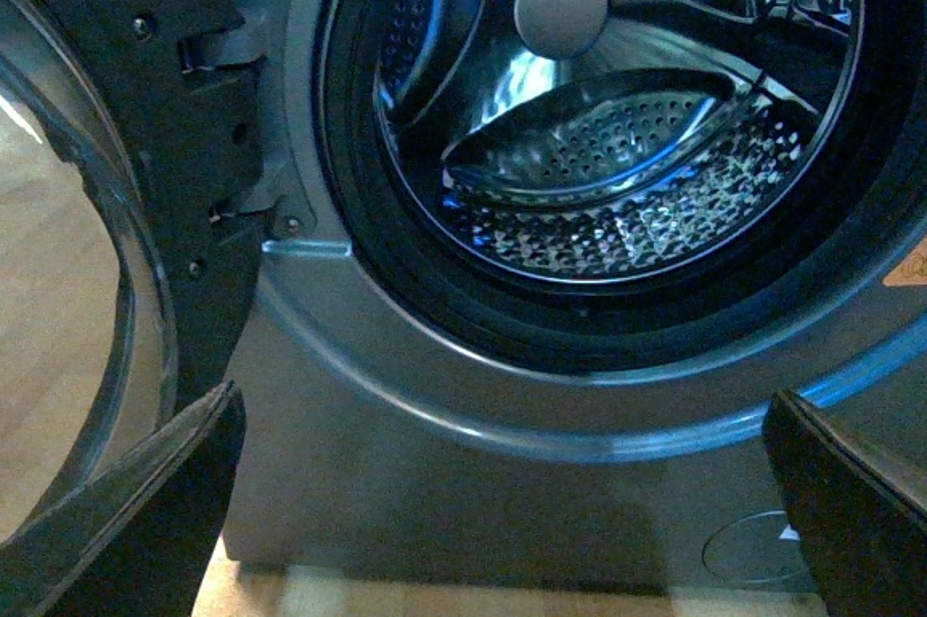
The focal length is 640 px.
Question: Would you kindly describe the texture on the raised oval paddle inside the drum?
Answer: It is dotted with many small round holes.

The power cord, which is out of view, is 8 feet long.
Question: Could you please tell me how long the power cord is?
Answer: 8 feet

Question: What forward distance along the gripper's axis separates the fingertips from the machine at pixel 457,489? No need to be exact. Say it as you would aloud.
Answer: two hundred eighty-nine millimetres

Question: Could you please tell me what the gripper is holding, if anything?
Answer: Nothing, it's empty.

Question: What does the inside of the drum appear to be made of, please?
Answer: It appears to be made of shiny metal.

